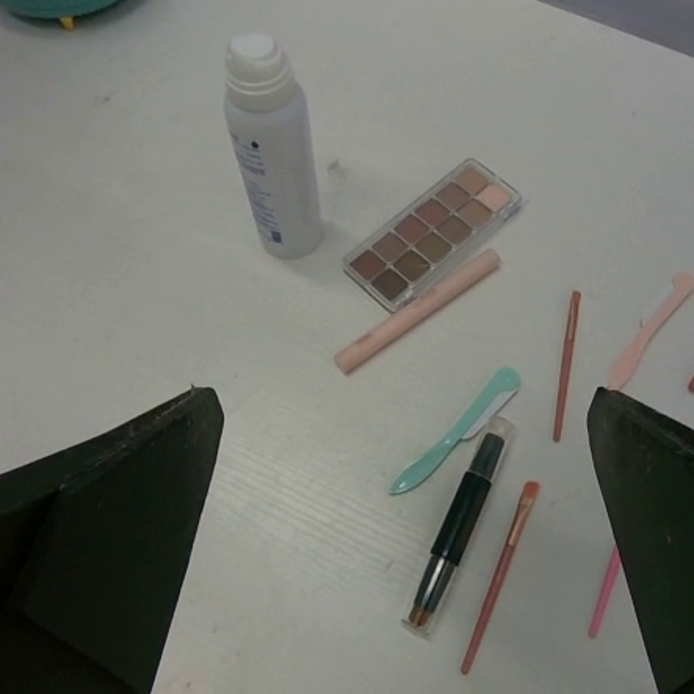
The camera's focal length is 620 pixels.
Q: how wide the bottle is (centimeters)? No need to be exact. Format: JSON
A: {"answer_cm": 4}
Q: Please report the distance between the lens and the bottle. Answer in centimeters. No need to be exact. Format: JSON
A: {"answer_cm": 33}
